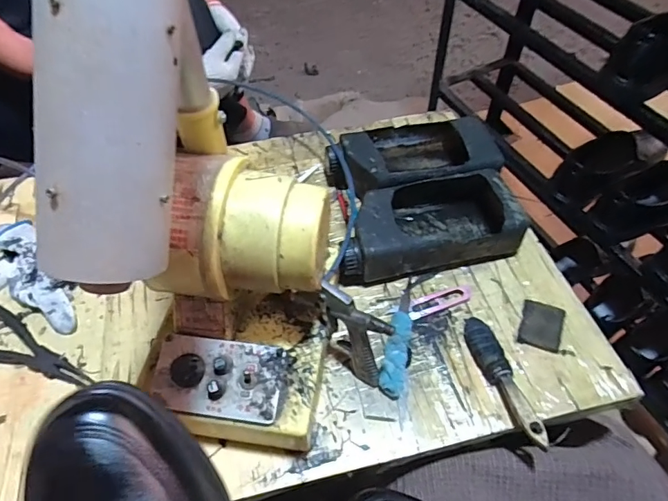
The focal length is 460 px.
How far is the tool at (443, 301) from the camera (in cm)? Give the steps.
Opposite edges: (408, 314), (470, 293)
Physical size across the line of sight ≈ 7.6 cm
Apparent size = √((470 - 408)² + (314 - 293)²) = 65 px
Depth = focal length × physical size / apparent size = 460 × 7.6 / 65 = 53.8 cm
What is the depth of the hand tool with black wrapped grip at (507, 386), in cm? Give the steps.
Opposite edges: (470, 317), (542, 449)
Physical size across the line of sight ≈ 15.2 cm
Apparent size = √((542 - 470)² + (449 - 317)²) = 150 px
Depth = focal length × physical size / apparent size = 460 × 15.2 / 150 = 46.6 cm
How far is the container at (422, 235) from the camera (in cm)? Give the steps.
Opposite edges: (342, 261), (529, 223)
Physical size across the line of sight ≈ 23.8 cm
Apparent size = √((529 - 342)² + (261 - 223)²) = 191 px
Depth = focal length × physical size / apparent size = 460 × 23.8 / 191 = 57.3 cm
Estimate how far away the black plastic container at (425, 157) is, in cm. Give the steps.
Opposite edges: (325, 172), (492, 137)
Physical size across the line of sight ≈ 23.9 cm
Apparent size = √((492 - 325)² + (172 - 137)²) = 171 px
Depth = focal length × physical size / apparent size = 460 × 23.9 / 171 = 64.3 cm
